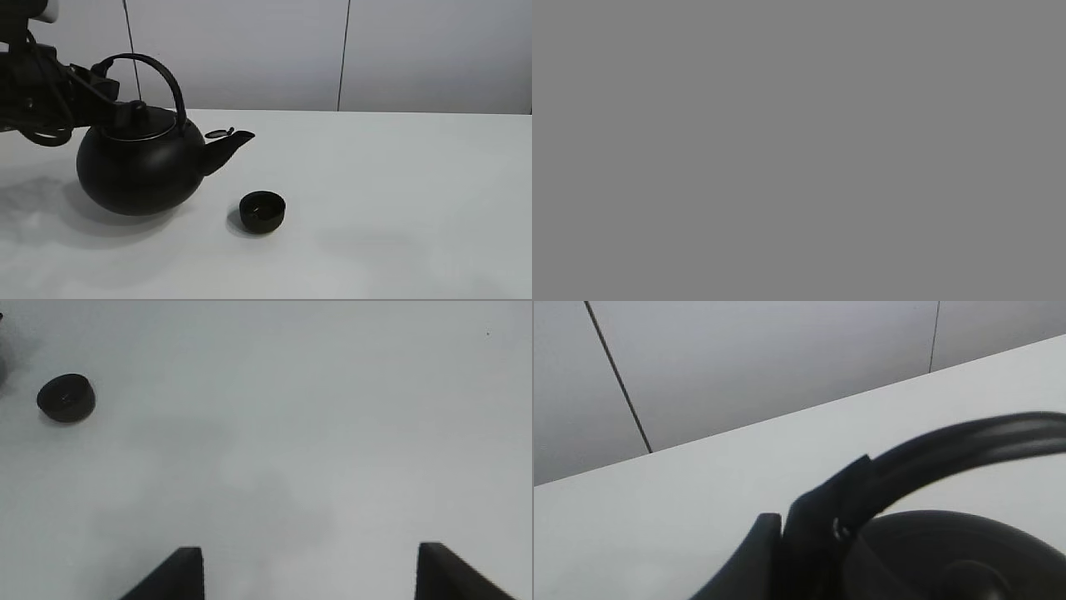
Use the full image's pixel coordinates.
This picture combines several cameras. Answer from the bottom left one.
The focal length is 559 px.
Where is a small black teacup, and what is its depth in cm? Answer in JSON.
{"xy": [66, 399], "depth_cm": 44.1}
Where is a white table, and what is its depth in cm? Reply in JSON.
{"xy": [391, 385], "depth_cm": 47.5}
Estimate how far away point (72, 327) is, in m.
0.53
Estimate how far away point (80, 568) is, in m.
0.38
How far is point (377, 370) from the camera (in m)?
0.49
